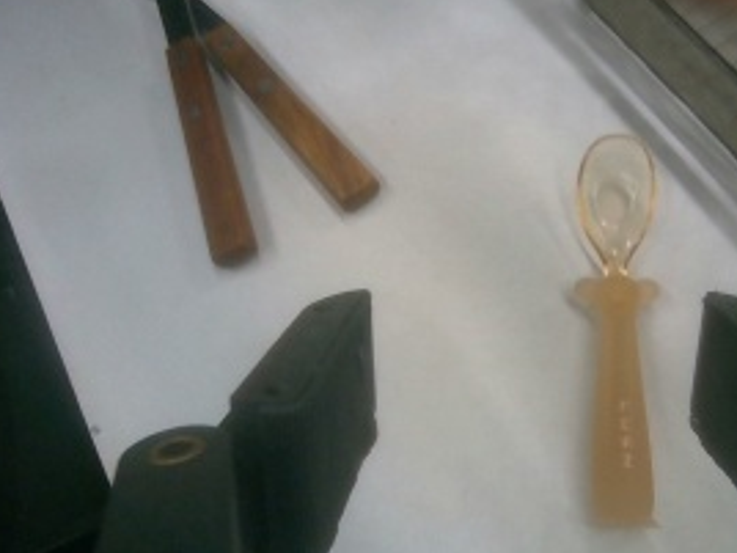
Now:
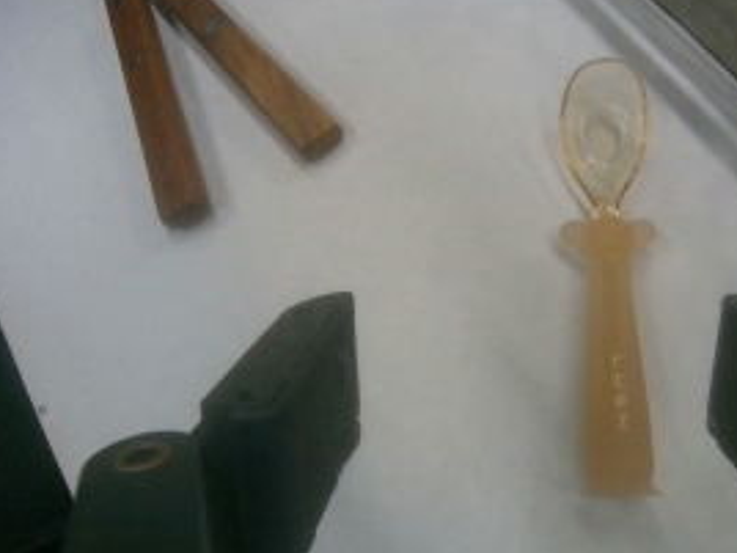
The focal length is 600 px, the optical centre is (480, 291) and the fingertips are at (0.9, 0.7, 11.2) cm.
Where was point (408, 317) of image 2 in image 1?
[434, 357]
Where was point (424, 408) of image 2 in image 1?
[447, 441]
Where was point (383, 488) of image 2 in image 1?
[408, 512]
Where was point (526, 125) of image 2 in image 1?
[545, 187]
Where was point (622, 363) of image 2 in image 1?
[629, 408]
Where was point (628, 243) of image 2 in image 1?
[635, 300]
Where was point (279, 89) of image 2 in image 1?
[324, 146]
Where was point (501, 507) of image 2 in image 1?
[515, 535]
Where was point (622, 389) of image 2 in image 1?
[628, 431]
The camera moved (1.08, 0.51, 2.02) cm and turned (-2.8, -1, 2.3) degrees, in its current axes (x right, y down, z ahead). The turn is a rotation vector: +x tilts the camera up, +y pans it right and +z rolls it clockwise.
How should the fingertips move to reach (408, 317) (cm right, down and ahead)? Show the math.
Match in image 1: (434, 357)
Lens distortion: small
Without the rotation = (434, 357) rotated by (2.8, 1, -2.3) degrees = (447, 329)
Parallax in x = 447 - 408 = 39 px
Pixels from centre = 447 - 480 = -33 px
Depth = (focal length * move right - pixels from centre * move ahead) / parallax = (600 * 1.08 - (-33) * 2.02) / 39 = (648 - (-66.66)) / 39 = 714.66 / 39 = 18.3 cm
Right of the camera = (x - centre x) * depth / focal length = (408 - 480) * 18.3 / 600 = -2.2 cm
Down from the camera = (y - centre y) * depth / focal length = (317 - 291) * 18.3 / 600 = 0.8 cm
From the fingertips = (right, down, depth) - fingertips = (-2.2, 0.8, 18.3) - (0.9, 0.7, 11.2) = (-3.1, 0.1, 7.1) cm
Would closing now pinch that exact spot? no
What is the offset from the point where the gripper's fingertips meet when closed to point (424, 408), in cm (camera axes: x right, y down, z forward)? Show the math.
Match in image 1: (447, 441)
Lens distortion: small
Without the rotation = (447, 441) rotated by (2.8, 1, -2.3) degrees = (463, 411)
Parallax in x = 463 - 424 = 39 px
Pixels from centre = 463 - 480 = -17 px
Depth = (focal length * move right - pixels from centre * move ahead) / parallax = (600 * 1.08 - (-17) * 2.02) / 39 = (648 - (-34.34)) / 39 = 682.34 / 39 = 17.5 cm
Right of the camera = (x - centre x) * depth / focal length = (424 - 480) * 17.5 / 600 = -1.6 cm
Down from the camera = (y - centre y) * depth / focal length = (408 - 291) * 17.5 / 600 = 3.4 cm
From the fingertips = (right, down, depth) - fingertips = (-1.6, 3.4, 17.5) - (0.9, 0.7, 11.2) = (-2.5, 2.7, 6.3) cm
Would closing now pinch that exact spot? no
